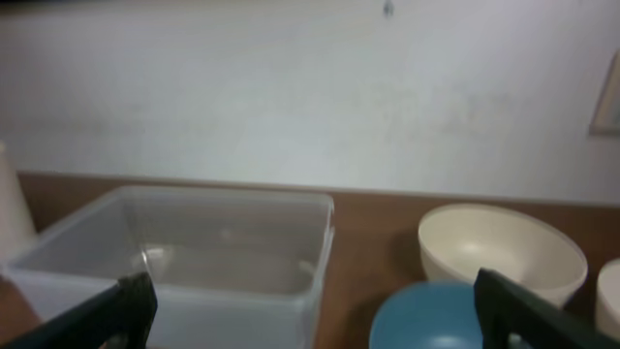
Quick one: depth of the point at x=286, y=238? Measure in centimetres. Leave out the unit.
43.8
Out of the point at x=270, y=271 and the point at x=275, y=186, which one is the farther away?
point at x=275, y=186
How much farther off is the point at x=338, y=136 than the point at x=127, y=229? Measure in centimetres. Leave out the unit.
17.2
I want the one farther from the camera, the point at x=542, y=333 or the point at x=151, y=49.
point at x=151, y=49
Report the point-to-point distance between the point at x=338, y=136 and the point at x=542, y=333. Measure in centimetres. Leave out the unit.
57.4
